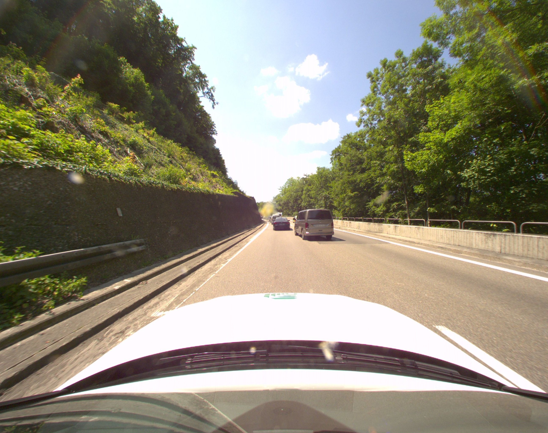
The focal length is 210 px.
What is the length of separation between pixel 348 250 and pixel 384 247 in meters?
1.95

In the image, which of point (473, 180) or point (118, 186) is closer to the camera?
point (118, 186)

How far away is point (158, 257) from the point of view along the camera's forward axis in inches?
245

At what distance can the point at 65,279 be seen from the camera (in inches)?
139

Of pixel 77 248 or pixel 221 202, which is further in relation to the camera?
pixel 221 202

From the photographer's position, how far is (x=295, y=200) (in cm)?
7777

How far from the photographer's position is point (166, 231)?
7.14 m

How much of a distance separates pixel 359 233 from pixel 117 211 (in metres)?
16.4

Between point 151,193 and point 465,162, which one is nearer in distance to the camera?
point 151,193

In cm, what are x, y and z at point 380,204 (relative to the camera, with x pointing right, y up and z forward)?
(1346, 133, 2689)

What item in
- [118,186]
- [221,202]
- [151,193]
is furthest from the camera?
[221,202]

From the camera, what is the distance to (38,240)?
375 cm

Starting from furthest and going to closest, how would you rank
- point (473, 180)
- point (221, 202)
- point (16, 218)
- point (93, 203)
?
point (221, 202)
point (473, 180)
point (93, 203)
point (16, 218)

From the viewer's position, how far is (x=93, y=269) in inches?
163

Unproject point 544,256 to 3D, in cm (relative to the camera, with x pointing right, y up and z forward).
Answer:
(784, -121, 602)

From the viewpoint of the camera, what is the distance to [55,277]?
3338 millimetres

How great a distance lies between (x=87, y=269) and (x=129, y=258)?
3.62 feet

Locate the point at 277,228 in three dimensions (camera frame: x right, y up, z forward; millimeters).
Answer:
(-32, -1339, 21553)

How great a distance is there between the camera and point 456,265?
242 inches

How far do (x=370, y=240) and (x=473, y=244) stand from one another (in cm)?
480

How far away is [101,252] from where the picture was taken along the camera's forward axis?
170 inches

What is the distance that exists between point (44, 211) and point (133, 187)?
2.35 meters

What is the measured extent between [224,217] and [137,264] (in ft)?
33.2
